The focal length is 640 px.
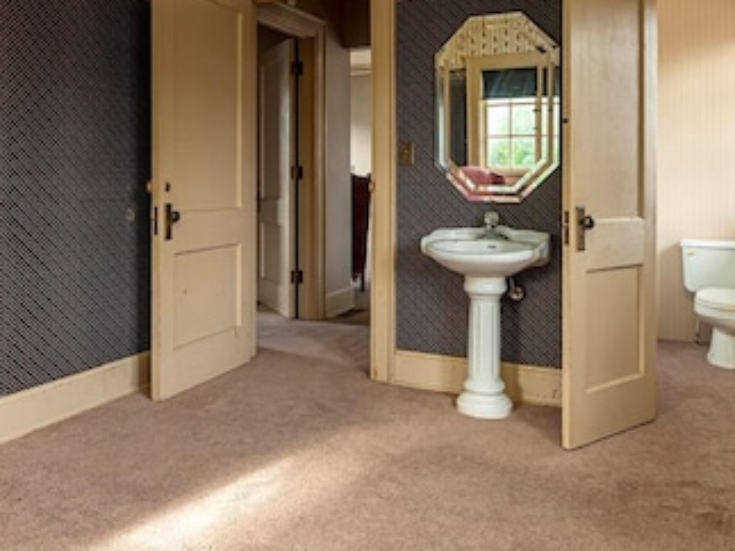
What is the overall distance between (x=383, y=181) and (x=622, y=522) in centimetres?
190

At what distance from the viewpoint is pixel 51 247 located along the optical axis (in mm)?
2769

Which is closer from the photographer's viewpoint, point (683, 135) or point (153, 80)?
point (153, 80)

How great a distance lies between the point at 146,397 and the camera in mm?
3171

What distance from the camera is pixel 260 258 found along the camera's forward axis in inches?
218

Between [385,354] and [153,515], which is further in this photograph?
[385,354]

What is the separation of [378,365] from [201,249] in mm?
1112

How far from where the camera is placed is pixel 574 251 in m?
2.47

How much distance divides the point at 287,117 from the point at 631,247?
10.2 feet

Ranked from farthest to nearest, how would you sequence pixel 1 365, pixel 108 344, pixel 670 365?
1. pixel 670 365
2. pixel 108 344
3. pixel 1 365

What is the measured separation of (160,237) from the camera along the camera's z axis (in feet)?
9.85

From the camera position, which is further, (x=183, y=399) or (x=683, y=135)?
(x=683, y=135)

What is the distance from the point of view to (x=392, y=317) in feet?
11.1

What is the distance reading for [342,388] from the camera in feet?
11.0

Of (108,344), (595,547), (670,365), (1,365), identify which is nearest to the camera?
(595,547)

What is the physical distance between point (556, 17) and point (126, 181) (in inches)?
87.4

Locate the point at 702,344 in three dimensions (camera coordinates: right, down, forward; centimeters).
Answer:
(214, 43, 420)

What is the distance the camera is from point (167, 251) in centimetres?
304

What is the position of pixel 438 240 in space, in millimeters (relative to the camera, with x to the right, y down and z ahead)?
(334, -179, 3045)

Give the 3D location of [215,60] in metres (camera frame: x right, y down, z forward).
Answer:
(-0.82, -1.16, 3.31)

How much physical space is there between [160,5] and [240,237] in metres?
1.29

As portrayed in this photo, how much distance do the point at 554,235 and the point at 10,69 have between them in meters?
2.47

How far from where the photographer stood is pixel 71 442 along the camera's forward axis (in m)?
2.60
